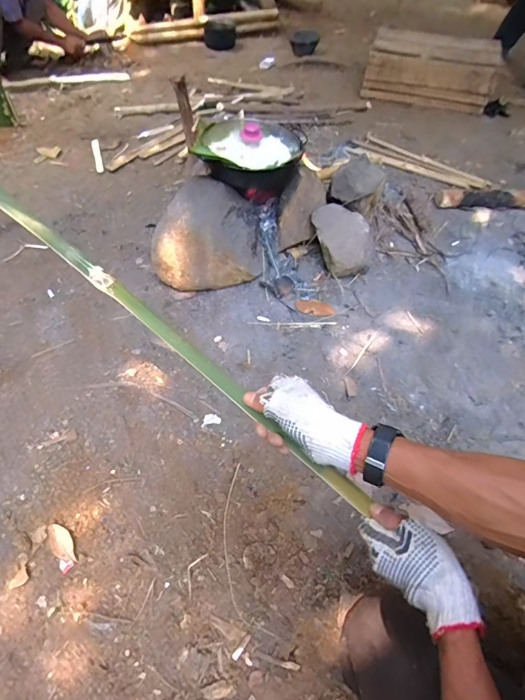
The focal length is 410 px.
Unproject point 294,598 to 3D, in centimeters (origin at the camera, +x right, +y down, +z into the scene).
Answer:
(5.1, 40.0, 65.3)

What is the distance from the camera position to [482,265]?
1.248m

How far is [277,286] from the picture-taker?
3.709ft

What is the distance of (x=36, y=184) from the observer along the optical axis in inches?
57.71

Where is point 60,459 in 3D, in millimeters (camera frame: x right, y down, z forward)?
(-393, 213, 783)

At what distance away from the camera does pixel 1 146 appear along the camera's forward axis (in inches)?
66.06

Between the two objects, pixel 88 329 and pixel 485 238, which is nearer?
pixel 88 329

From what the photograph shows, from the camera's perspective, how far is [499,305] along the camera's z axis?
1.175m

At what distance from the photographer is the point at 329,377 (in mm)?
962

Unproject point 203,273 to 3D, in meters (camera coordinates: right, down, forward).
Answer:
(-0.153, -0.196, 1.057)

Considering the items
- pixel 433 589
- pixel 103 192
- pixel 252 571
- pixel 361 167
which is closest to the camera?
pixel 433 589

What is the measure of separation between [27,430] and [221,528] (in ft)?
1.484

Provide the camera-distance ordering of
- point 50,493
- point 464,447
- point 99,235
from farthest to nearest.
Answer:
point 99,235
point 464,447
point 50,493

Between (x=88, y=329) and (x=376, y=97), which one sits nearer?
(x=88, y=329)

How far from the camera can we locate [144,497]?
751mm

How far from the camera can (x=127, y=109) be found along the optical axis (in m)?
1.933

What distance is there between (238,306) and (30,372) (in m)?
0.529

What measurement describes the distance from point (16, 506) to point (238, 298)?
27.32 inches

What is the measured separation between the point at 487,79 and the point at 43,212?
7.322 feet

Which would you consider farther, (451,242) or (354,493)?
(451,242)

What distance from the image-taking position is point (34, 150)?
1651 mm

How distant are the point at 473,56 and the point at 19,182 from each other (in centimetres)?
231.4

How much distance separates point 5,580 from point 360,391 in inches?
30.15
